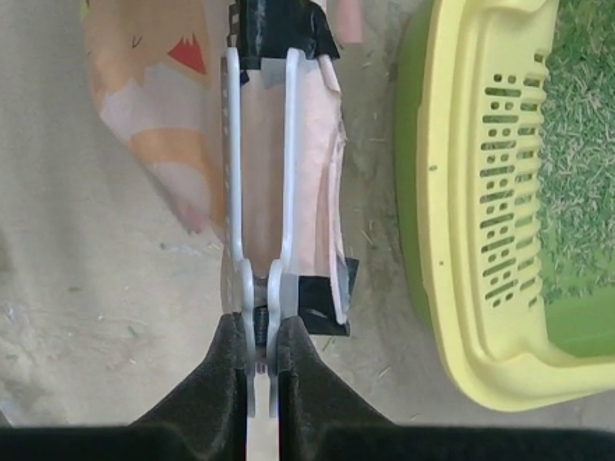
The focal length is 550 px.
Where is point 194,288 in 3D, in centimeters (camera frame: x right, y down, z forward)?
(-7.0, 3.7, 33.5)

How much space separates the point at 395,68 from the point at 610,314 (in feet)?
0.849

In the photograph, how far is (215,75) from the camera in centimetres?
18.8

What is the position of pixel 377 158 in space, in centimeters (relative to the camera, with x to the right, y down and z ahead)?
(4.5, -4.7, 36.8)

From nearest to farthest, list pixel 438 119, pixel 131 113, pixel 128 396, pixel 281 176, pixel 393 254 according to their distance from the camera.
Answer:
1. pixel 281 176
2. pixel 131 113
3. pixel 438 119
4. pixel 128 396
5. pixel 393 254

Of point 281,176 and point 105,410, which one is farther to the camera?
point 105,410

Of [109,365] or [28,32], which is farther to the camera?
[109,365]

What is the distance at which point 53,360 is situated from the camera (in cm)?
30.9

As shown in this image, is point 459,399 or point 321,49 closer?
point 321,49

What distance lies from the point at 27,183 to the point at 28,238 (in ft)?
0.102

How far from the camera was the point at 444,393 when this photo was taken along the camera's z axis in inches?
16.52

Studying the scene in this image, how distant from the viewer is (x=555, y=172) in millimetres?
417

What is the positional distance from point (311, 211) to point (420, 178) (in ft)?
0.430

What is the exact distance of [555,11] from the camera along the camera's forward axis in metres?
0.288

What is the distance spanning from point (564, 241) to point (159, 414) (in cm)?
41.6

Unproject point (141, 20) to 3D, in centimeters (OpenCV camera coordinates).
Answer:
(-6.3, -8.0, 20.8)

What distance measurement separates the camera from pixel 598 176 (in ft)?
1.392

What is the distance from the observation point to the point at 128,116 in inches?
8.14

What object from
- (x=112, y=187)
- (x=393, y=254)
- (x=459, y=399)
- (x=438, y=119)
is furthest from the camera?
(x=459, y=399)

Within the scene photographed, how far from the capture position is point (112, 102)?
8.26 inches

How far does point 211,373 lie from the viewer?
0.098 metres

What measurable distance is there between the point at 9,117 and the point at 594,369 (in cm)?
35.4

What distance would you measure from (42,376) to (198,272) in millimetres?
111
